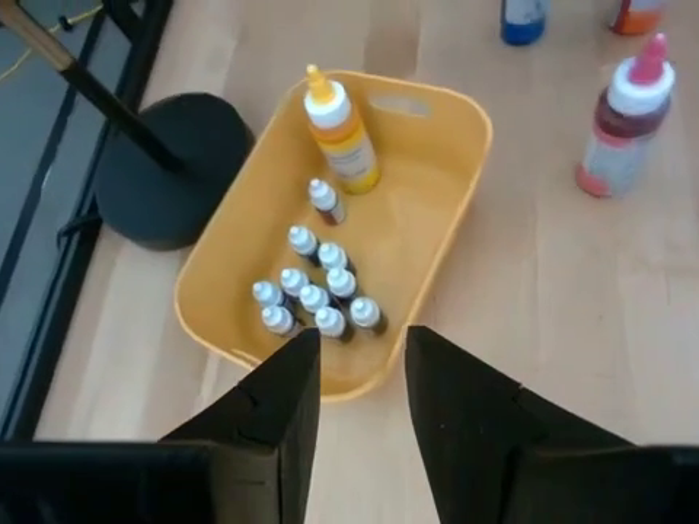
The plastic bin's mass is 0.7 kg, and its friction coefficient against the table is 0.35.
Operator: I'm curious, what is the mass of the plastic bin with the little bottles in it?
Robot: 0.7 kg
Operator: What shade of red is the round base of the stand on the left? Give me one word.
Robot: Black
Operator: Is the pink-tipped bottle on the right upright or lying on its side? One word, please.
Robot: Upright
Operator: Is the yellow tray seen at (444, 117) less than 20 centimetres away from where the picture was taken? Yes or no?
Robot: No.
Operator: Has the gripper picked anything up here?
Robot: No, there is nothing between its jaws.
